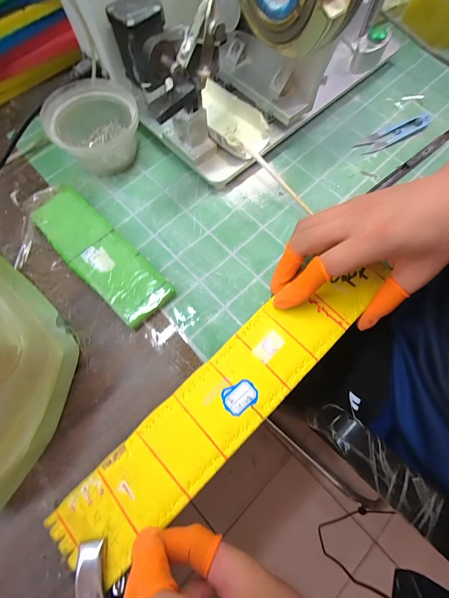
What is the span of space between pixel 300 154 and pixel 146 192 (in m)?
0.20

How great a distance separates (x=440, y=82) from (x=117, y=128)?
0.44m

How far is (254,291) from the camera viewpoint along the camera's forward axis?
0.917ft

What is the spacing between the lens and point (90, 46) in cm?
29.1

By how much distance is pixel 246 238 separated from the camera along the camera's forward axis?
29.9 cm

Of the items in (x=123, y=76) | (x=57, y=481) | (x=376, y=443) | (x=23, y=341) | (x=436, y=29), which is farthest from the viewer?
(x=436, y=29)

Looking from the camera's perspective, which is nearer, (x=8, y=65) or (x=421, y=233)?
(x=421, y=233)

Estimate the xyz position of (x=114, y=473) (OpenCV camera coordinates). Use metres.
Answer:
(-0.084, 0.133, 0.206)

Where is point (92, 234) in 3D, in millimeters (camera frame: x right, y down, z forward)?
(-140, -68, 287)

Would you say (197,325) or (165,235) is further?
(165,235)

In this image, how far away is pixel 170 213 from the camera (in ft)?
1.01

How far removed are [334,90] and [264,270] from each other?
27.2 cm

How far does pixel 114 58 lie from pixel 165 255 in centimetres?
21.5

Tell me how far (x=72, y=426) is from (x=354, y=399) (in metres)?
0.31

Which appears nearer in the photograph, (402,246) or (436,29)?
(402,246)

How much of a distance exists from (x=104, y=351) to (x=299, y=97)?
1.133 ft

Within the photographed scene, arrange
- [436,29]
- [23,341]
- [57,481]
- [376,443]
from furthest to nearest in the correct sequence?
[436,29], [376,443], [57,481], [23,341]

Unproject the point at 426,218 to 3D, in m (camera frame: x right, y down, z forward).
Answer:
(0.145, -0.058, 0.194)

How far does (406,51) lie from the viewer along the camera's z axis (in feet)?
1.28

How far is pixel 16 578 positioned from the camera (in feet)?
0.67

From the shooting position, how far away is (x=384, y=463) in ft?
0.86

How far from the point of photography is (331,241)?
0.735 feet

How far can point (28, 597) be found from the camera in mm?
200
